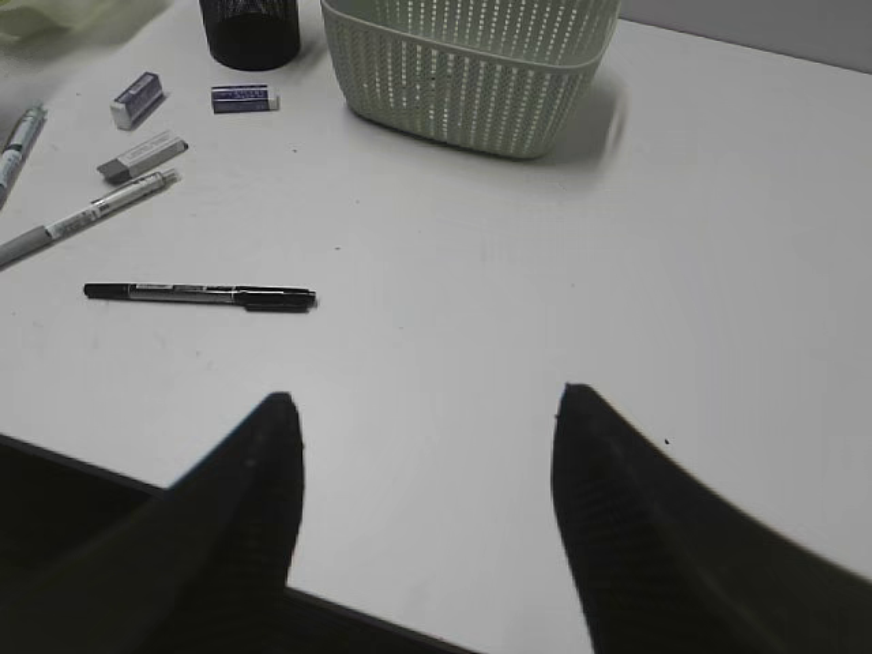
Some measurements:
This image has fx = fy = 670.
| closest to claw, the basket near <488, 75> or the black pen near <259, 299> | black pen |
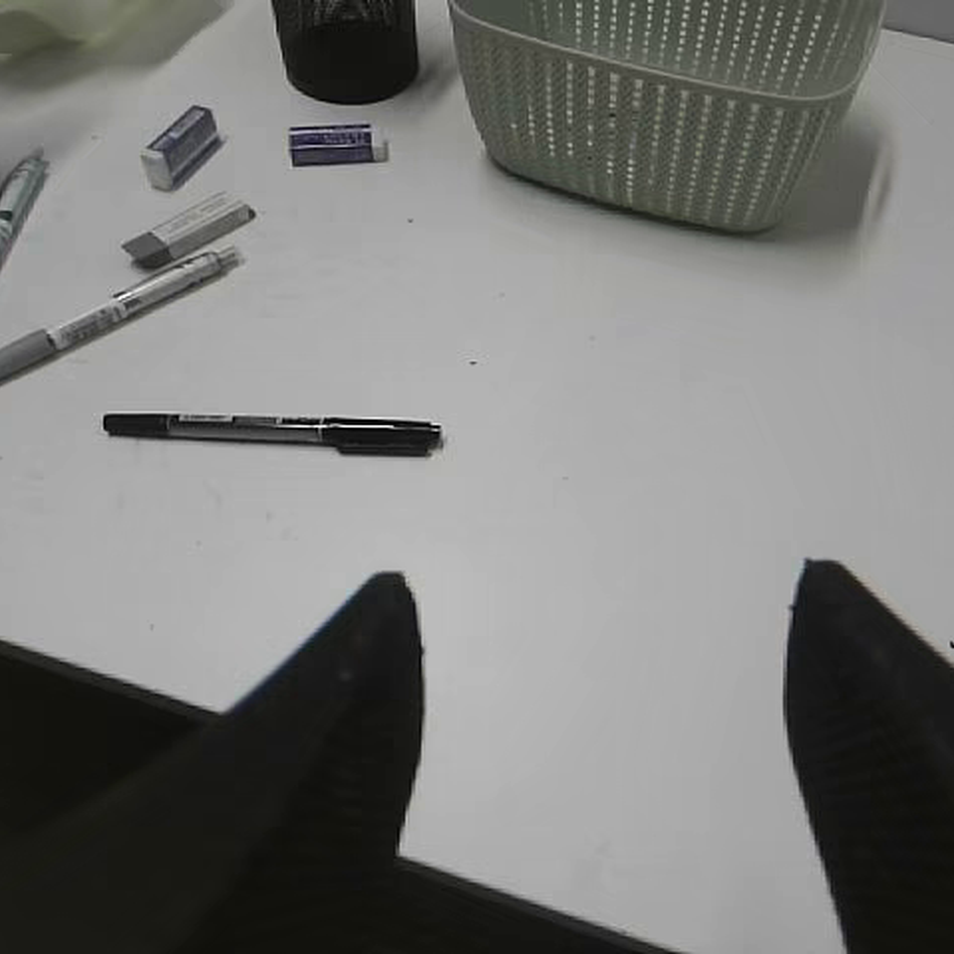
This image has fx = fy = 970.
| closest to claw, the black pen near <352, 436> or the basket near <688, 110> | black pen |
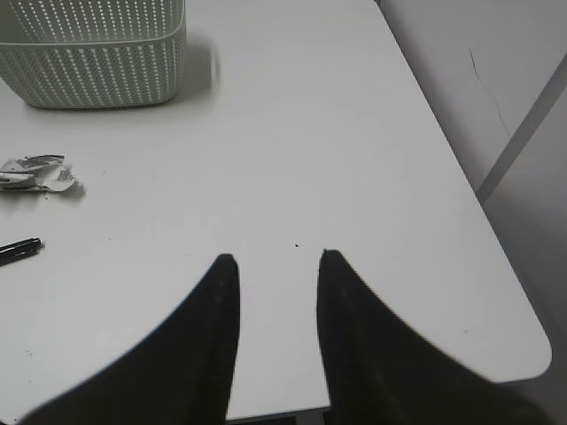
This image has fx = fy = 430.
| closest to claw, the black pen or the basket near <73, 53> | black pen |
